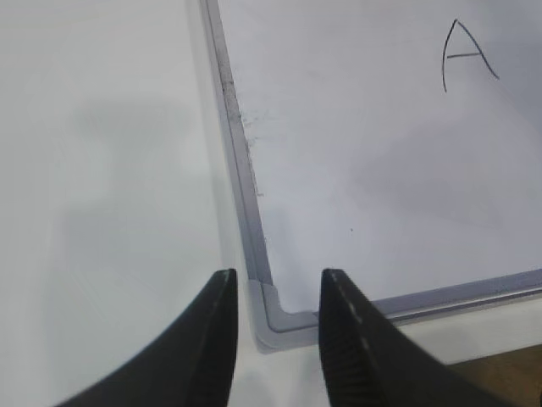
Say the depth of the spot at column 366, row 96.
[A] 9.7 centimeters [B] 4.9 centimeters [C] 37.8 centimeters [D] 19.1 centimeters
[C] 37.8 centimeters
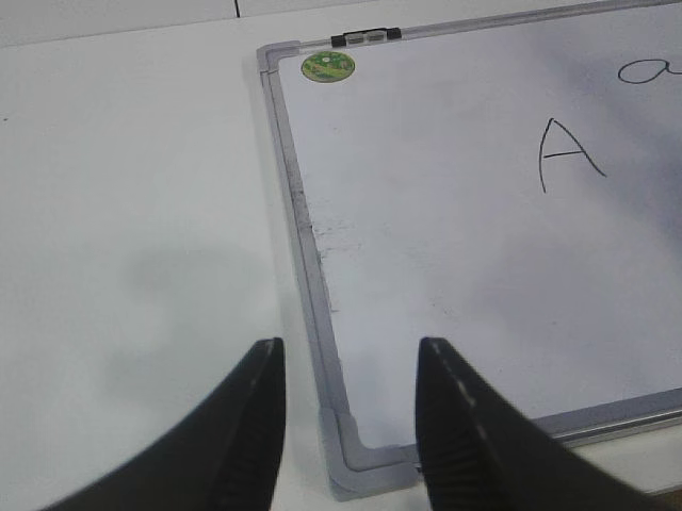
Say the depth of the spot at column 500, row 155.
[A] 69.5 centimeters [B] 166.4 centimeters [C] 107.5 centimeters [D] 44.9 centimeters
[D] 44.9 centimeters
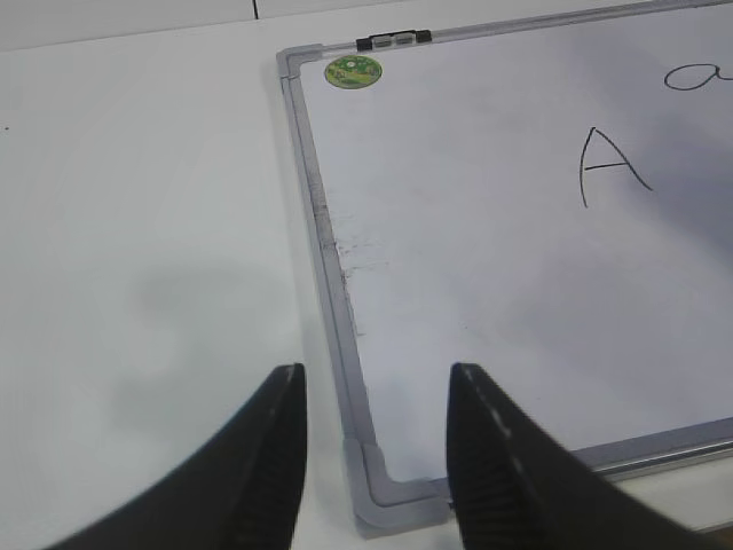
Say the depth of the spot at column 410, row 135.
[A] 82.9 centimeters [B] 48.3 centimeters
[B] 48.3 centimeters
